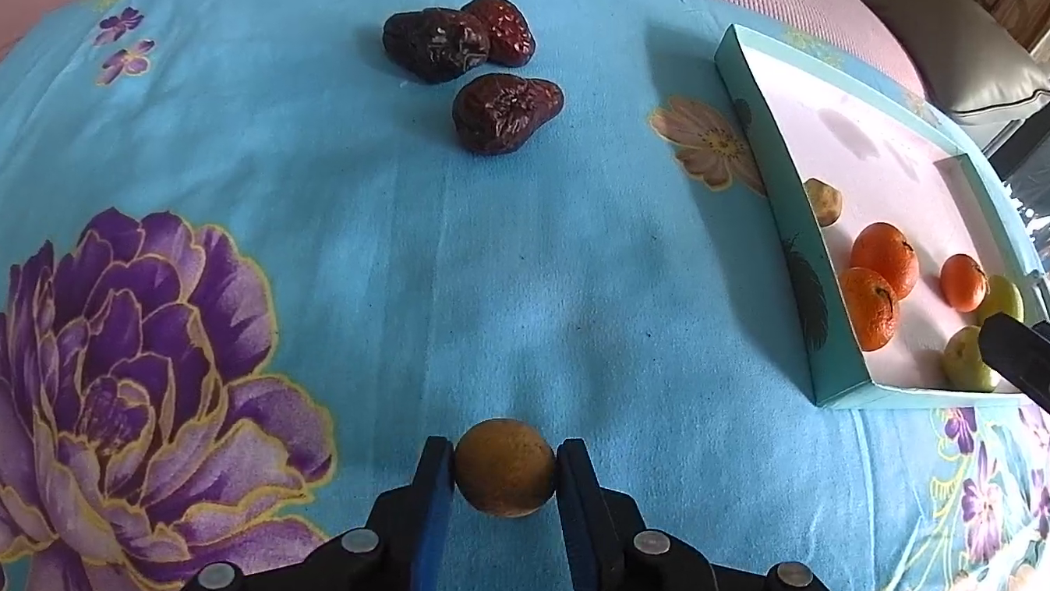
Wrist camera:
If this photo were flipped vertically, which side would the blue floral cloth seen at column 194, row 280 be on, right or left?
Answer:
left
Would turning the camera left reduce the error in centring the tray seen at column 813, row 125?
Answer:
no
